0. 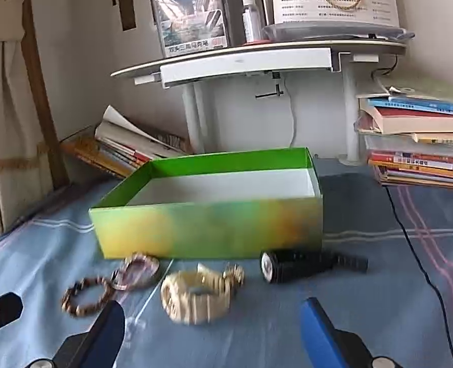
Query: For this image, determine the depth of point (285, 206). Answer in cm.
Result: I'd say 32 cm.
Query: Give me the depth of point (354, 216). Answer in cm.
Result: It's roughly 41 cm from the lens.
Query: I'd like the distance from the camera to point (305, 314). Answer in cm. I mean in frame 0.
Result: 11 cm or so.
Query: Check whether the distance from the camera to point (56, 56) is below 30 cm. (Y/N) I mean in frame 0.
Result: N
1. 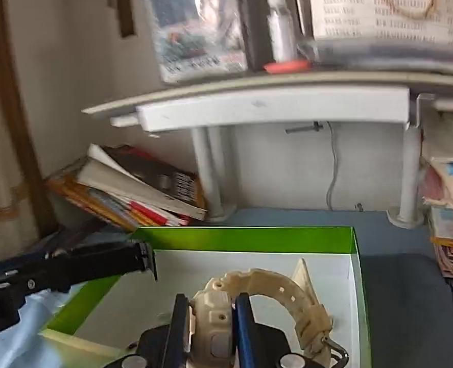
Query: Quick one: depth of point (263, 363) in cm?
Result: That's 7 cm.
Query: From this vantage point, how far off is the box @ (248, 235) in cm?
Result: The box @ (248, 235) sits about 37 cm away.
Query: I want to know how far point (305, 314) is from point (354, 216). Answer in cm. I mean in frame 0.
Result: Around 34 cm.
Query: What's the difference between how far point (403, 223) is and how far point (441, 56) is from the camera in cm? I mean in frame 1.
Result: Just about 23 cm.
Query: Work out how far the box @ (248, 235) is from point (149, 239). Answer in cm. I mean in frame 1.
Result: ~14 cm
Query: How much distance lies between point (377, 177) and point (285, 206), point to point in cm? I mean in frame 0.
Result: My estimate is 28 cm.
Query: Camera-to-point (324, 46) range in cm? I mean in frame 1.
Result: I'd estimate 28 cm.
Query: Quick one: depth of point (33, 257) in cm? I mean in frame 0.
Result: Looks like 41 cm.
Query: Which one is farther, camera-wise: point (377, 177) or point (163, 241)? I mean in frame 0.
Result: Point (377, 177), by depth.
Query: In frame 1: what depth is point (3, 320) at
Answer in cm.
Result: It's about 10 cm away.
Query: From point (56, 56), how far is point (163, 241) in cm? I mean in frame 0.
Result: About 60 cm, straight-line.
